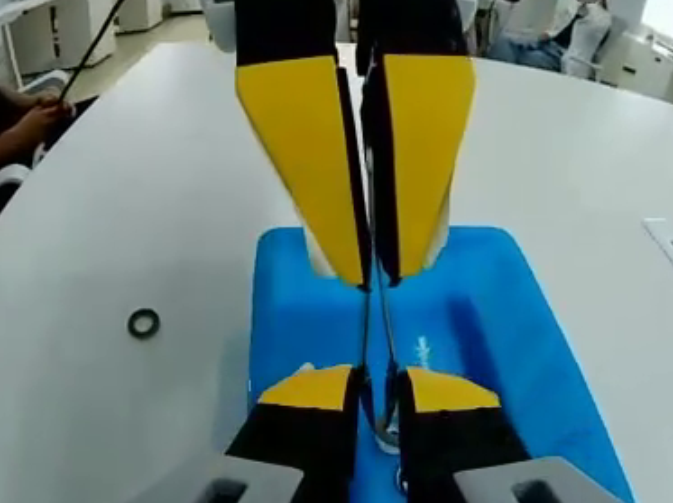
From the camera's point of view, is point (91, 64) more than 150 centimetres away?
yes

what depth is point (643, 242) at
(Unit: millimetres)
253 millimetres

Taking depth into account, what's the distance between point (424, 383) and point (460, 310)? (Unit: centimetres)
11.1 centimetres

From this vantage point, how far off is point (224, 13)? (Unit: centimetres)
7.4 centimetres

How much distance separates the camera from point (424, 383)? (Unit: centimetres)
9.9 centimetres

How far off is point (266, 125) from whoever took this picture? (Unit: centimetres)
7.2 centimetres

